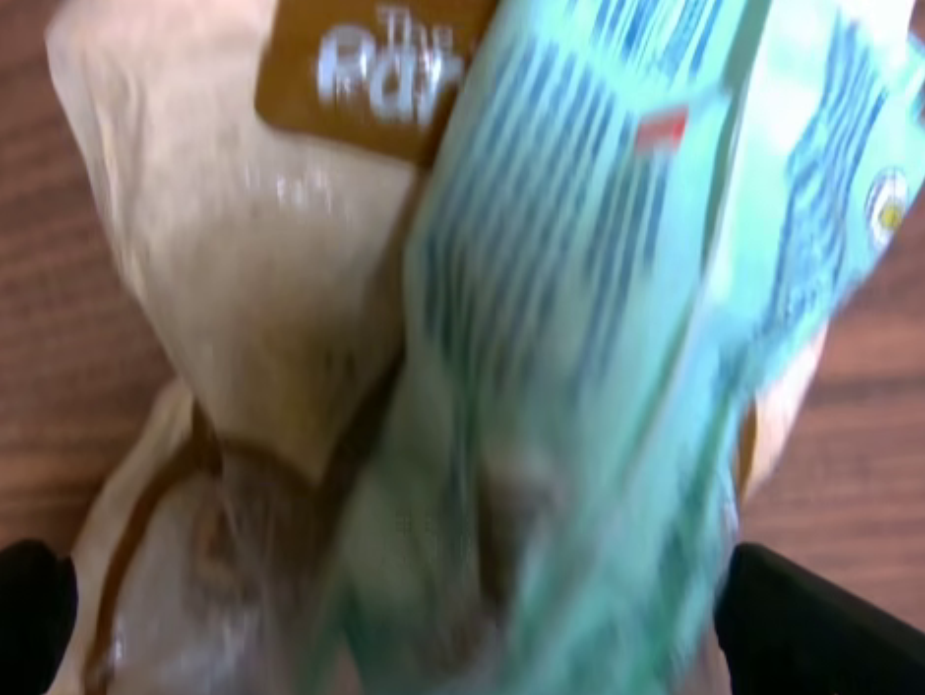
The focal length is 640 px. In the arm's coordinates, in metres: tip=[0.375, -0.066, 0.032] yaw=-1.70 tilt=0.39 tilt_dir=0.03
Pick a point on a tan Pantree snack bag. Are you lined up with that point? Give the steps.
Tan Pantree snack bag: at (254, 213)
Where the gripper would land: (379, 504)
Error right in the image ≈ -0.016 m
Error up in the image ≈ 0.054 m
Image right, in the arm's axes = (cos(yaw), sin(yaw)) = (cos(-1.70), sin(-1.70)) = (-0.129, -0.992)
Image up, in the arm's axes = (-sin(yaw), cos(yaw)) = (0.992, -0.129)
Move = error right × image right + error up × image up = -0.016 × (-0.129, -0.992) + 0.054 × (0.992, -0.129) = (0.056, 0.009) m
New position = tip + move = (0.375, -0.066) + (0.056, 0.009) = (0.431, -0.057) m
Length of the move = √(0.056² + 0.009²) = 0.057 m
Lined up (within 0.02 m)? 0.057 ≥ 0.02, so no
